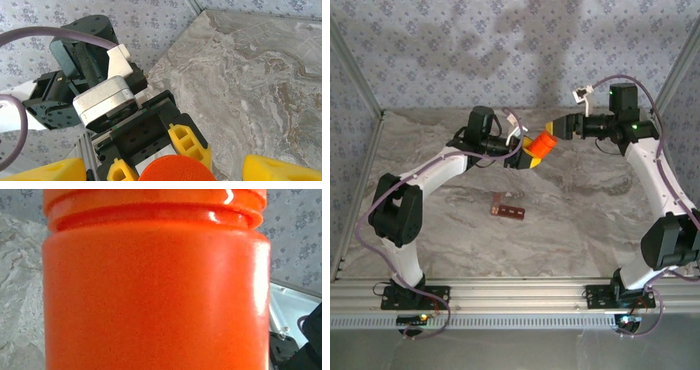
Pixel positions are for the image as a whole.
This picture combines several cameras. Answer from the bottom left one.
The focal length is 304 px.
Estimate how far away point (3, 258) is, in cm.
47.1
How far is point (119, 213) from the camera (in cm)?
5.3
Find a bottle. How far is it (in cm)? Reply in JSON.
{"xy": [153, 335], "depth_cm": 5.1}
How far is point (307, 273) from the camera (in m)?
0.755
